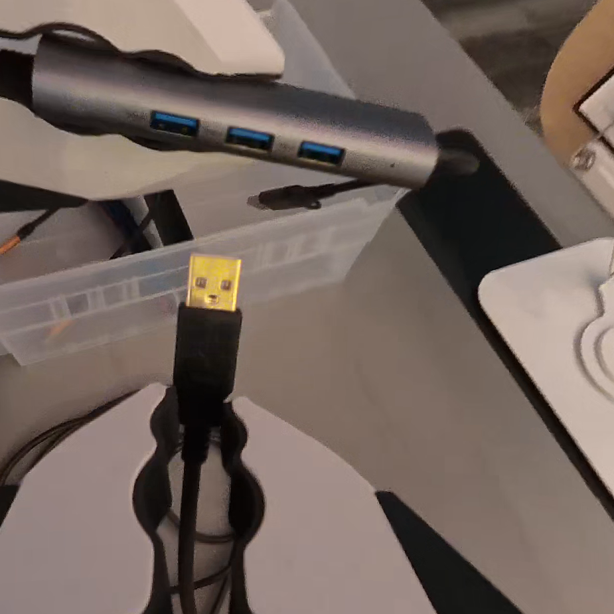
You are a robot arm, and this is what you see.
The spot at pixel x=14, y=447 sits 322 millimetres from the camera.
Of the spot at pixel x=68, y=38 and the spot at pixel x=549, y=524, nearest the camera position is the spot at pixel x=68, y=38.
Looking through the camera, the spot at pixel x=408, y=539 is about 83 millimetres away.
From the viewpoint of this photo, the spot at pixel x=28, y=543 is 71 millimetres away.
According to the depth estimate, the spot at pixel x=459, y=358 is 448 millimetres from the camera.
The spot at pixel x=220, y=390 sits 133 millimetres from the camera.
